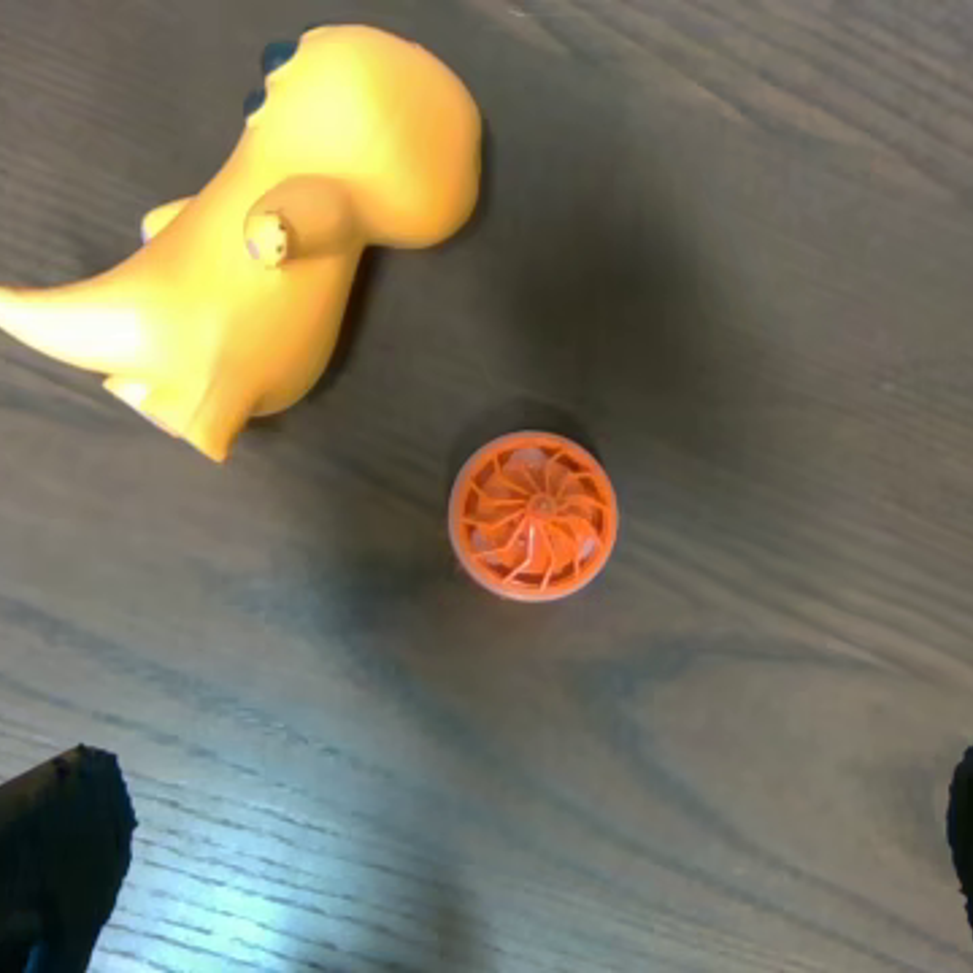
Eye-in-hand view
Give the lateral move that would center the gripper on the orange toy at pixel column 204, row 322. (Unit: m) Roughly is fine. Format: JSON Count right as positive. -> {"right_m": -0.08}
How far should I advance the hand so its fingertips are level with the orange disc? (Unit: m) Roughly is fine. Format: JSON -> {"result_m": 0.16}
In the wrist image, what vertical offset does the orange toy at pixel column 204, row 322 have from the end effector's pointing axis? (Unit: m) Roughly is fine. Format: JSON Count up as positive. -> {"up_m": 0.01}
